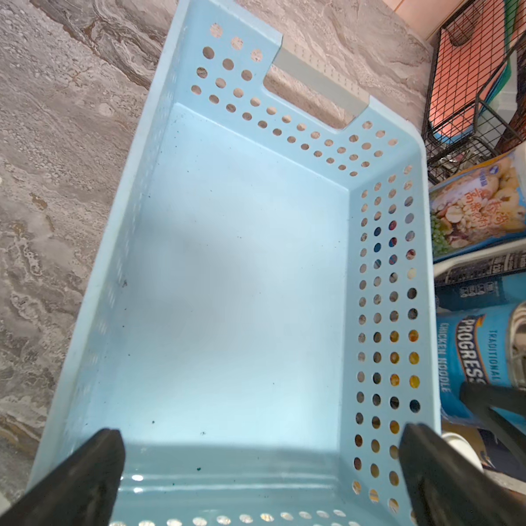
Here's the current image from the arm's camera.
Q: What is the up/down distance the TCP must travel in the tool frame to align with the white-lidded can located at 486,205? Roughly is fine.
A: 1 in up
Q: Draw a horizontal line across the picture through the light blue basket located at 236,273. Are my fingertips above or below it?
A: below
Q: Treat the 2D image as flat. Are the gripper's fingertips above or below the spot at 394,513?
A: above
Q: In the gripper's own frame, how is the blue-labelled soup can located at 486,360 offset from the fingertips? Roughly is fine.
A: 6 in to the right, 2 in down and 3 in forward
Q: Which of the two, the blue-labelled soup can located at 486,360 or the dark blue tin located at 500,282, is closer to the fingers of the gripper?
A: the blue-labelled soup can
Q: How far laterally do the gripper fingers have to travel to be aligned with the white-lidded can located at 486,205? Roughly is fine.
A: 6 in to the right
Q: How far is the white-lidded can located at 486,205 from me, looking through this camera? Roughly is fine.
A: 9 in
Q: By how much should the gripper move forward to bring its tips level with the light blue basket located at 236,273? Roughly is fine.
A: 6 in
